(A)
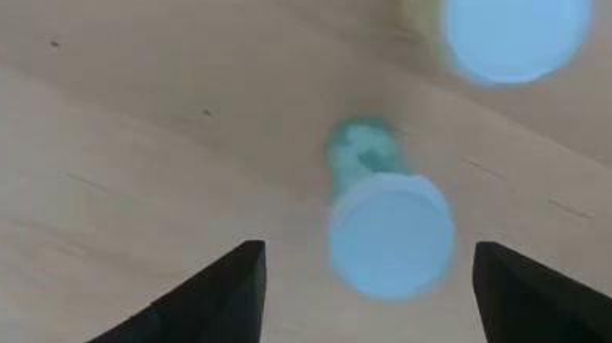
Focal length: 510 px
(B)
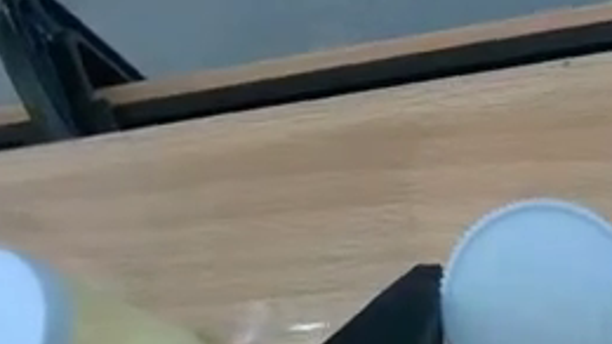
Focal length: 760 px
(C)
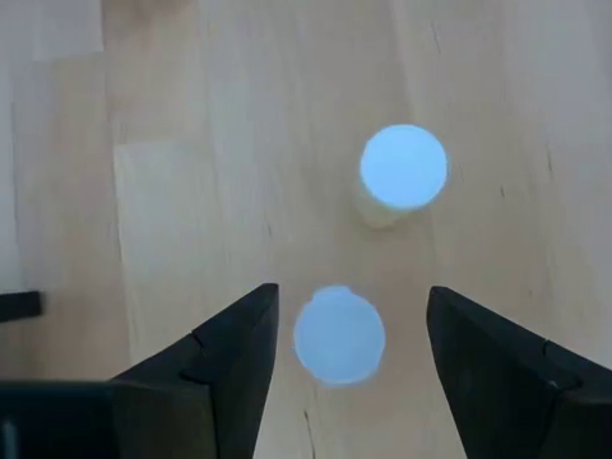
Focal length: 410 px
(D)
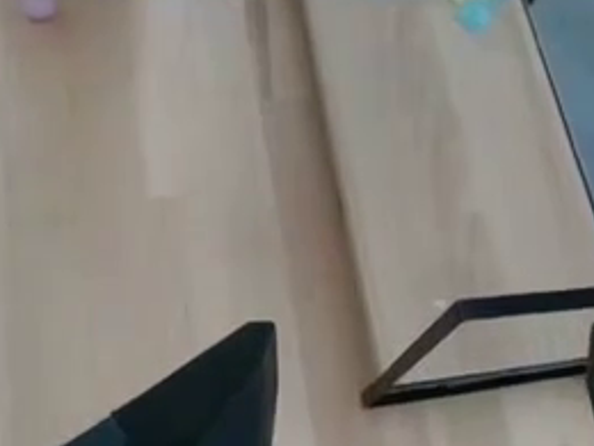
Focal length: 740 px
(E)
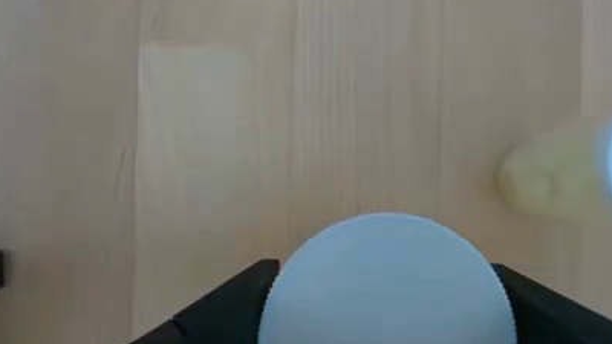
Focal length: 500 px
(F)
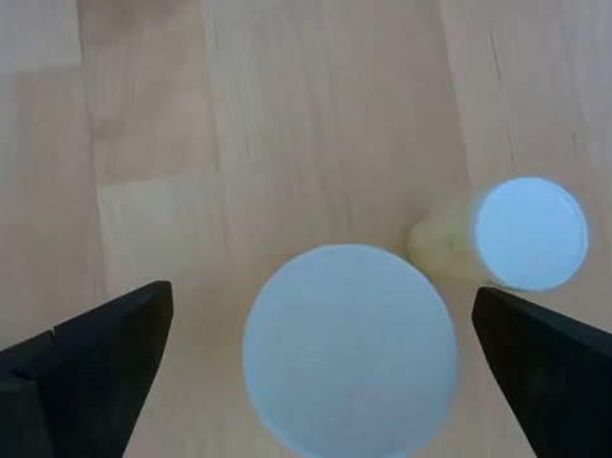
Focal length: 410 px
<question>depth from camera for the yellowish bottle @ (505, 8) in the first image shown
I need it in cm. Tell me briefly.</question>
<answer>Approximately 8.3 cm.</answer>
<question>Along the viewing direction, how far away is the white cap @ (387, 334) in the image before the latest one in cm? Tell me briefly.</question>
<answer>It's roughly 8.0 cm from the lens.</answer>
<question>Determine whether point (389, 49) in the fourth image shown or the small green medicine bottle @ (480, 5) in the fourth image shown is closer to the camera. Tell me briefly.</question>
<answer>The small green medicine bottle @ (480, 5) in the fourth image shown.</answer>
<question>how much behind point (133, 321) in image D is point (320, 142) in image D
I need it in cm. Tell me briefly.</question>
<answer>Estimated 8.9 cm.</answer>
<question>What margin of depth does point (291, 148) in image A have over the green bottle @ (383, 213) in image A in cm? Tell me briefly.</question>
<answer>By about 6.0 cm.</answer>
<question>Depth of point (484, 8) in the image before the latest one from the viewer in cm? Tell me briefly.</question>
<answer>It's roughly 15.7 cm from the lens.</answer>
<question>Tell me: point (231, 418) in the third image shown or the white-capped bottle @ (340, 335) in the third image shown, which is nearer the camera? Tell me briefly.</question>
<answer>Point (231, 418) in the third image shown is nearer.</answer>
